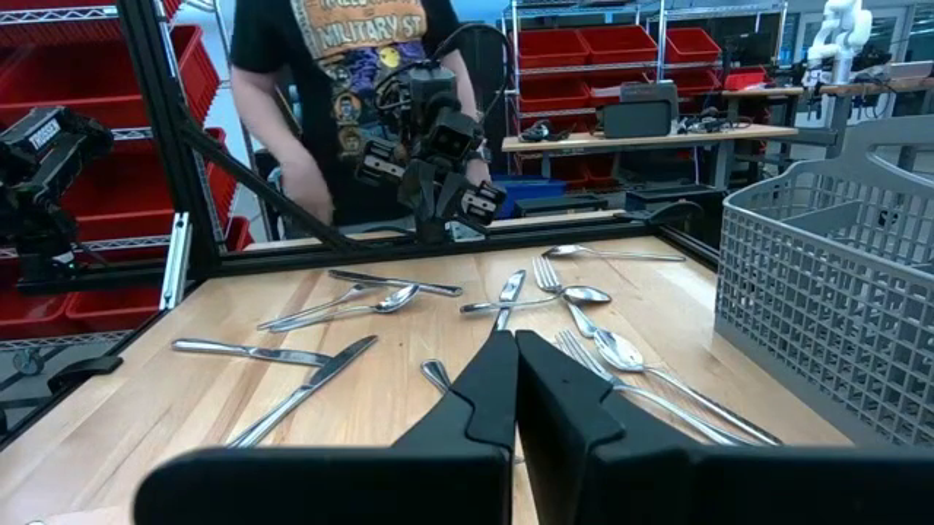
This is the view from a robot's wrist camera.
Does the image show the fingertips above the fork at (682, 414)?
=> yes
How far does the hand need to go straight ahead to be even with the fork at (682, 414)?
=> 0.189 m
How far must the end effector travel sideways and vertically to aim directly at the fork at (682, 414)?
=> 0.147 m right and 0.171 m down
